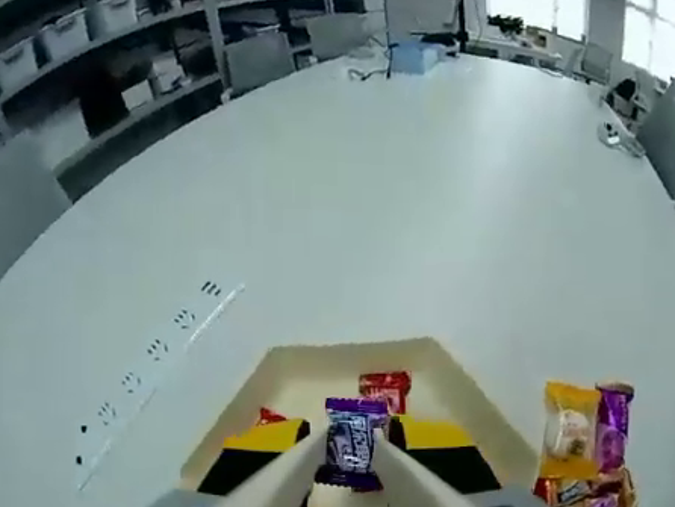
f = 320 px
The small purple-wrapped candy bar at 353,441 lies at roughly 111 millimeters from the camera.
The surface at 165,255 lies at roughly 355 millimeters from the camera.
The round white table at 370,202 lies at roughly 378 millimeters from the camera.
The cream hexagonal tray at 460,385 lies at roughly 180 millimeters from the camera.
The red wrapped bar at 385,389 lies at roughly 195 millimeters from the camera.
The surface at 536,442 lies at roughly 159 millimeters from the camera.
